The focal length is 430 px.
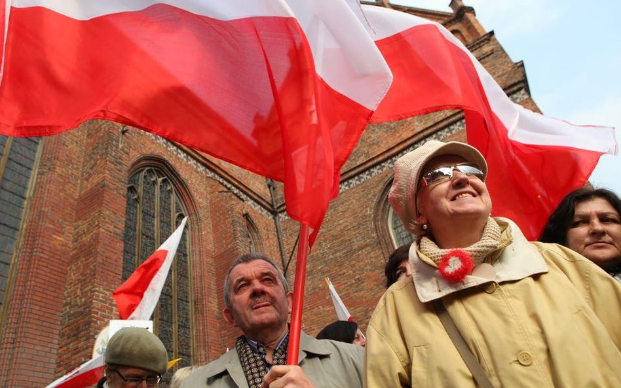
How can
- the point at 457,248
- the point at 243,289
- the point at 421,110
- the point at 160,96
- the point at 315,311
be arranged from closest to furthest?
the point at 457,248 → the point at 243,289 → the point at 160,96 → the point at 421,110 → the point at 315,311

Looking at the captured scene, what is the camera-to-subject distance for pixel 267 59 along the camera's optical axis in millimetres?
2393

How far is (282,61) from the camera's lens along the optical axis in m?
2.37

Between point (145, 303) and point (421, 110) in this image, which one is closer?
point (421, 110)

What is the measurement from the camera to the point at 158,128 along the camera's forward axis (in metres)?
2.37

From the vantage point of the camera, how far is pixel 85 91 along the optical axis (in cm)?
231

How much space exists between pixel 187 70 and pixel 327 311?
893 centimetres

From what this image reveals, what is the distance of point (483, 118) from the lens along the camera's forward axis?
3389mm

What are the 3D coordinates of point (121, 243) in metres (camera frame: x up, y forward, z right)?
(-0.84, 7.39, -3.22)

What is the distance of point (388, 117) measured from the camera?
2855 mm

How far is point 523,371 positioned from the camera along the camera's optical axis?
3.62ft

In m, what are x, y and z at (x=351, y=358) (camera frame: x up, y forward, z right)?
(-0.73, 1.91, 0.18)

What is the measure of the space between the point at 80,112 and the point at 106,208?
5686mm

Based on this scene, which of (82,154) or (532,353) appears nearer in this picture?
(532,353)

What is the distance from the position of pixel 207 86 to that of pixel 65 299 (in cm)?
577

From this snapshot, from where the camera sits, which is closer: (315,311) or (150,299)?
(150,299)

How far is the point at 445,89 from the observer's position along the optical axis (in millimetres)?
3094

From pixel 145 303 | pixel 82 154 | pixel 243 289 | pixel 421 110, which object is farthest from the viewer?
pixel 82 154

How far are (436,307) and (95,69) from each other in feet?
7.01

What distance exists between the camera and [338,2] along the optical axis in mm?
2418

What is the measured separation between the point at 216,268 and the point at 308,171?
28.5 ft

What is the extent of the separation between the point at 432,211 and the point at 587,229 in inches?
48.4

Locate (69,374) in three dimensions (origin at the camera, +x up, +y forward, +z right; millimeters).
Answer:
(-1867, 4480, -2486)
